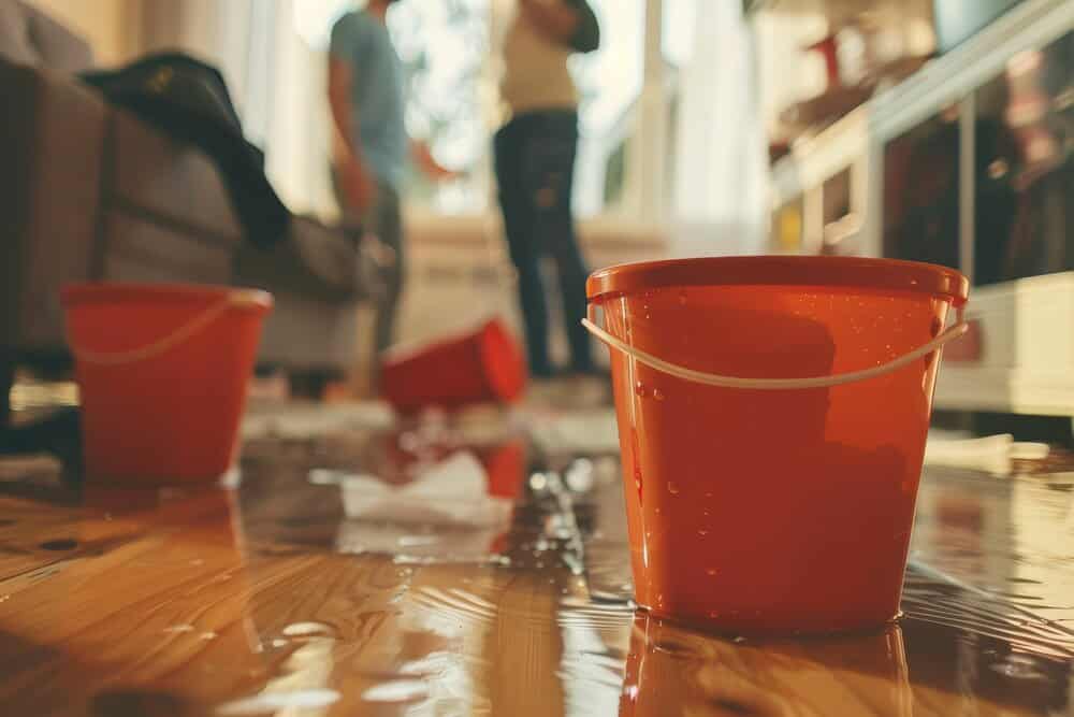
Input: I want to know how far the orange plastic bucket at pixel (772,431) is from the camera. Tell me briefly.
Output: It's roughly 102.1 centimeters from the lens.
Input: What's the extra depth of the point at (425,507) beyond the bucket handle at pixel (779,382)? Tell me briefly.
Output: Estimated 48.4 centimeters.
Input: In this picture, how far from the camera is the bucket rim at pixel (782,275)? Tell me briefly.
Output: Approximately 100.6 centimeters.
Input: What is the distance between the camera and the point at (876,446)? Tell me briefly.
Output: The camera is 103.4 centimeters from the point at (876,446).
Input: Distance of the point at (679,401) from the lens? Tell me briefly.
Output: That's 104.0 centimeters.
